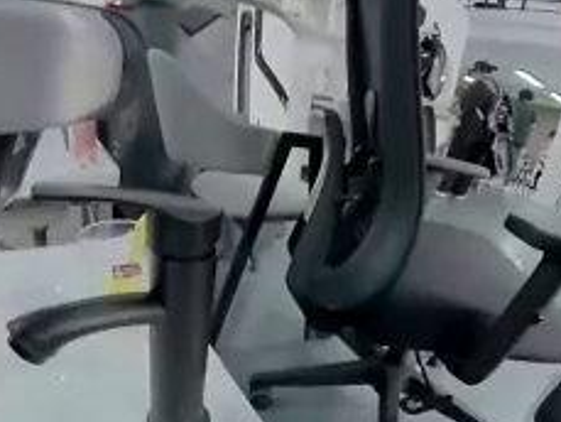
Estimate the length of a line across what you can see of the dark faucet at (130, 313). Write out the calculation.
True size: about 9.3 cm
Endpoints: (46, 307), (210, 319)
Size in the image = sqrt((210 - 46)^2 + (319 - 307)^2) = 164 px
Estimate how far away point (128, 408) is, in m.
0.300
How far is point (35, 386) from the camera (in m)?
0.312
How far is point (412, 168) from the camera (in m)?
0.462
